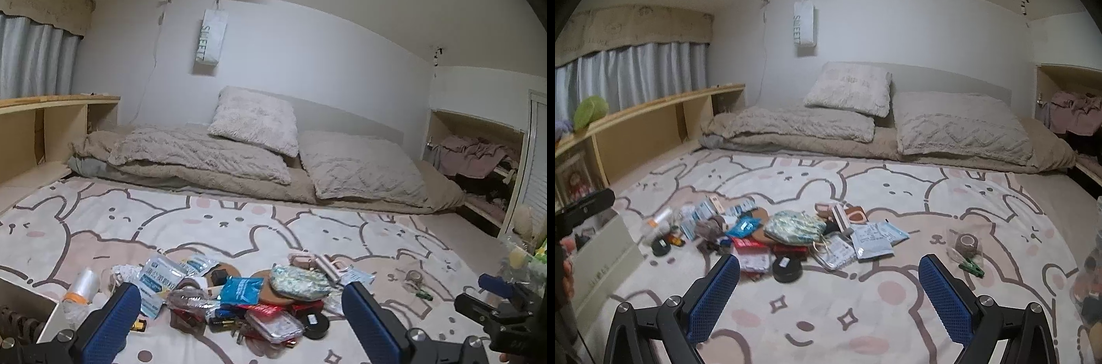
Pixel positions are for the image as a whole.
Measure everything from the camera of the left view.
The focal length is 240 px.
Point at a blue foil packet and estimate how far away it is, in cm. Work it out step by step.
Position in the image: (241, 290)
Edge pixels: (220, 290), (260, 291)
Span in the image = √((260 - 220)² + (291 - 290)²) = 40 px
Actual span ≈ 6.4 cm
Depth = focal length × actual span / span in the image = 240 × 6.4 / 40 = 38.4 cm
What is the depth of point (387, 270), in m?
0.518
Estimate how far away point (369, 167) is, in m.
0.933
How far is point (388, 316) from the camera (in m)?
0.074
